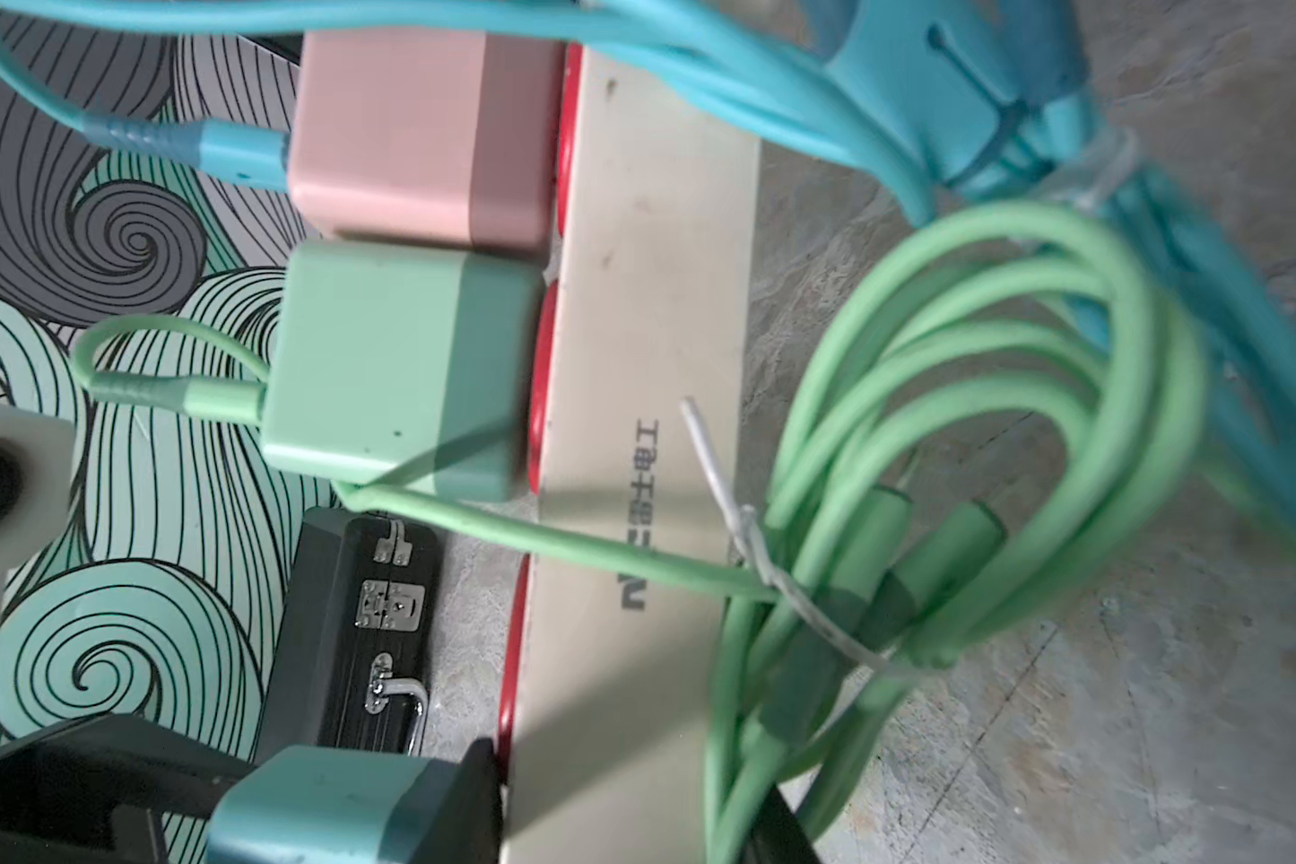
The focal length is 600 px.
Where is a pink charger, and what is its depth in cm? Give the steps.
Location: (421, 158)
Endpoints: (293, 124), (553, 149)
Size in the image = sqrt((553 - 293)^2 + (149 - 124)^2) = 261 px
Physical size ≈ 3.9 cm
Distance = focal length * physical size / size in the image = 600 * 3.9 / 261 = 9.0 cm
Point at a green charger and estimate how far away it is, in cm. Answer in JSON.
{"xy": [390, 386], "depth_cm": 9.1}
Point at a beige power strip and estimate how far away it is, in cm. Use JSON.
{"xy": [612, 708], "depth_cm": 7.8}
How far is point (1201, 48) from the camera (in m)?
0.147
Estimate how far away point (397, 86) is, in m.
0.088
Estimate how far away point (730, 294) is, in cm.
8.3
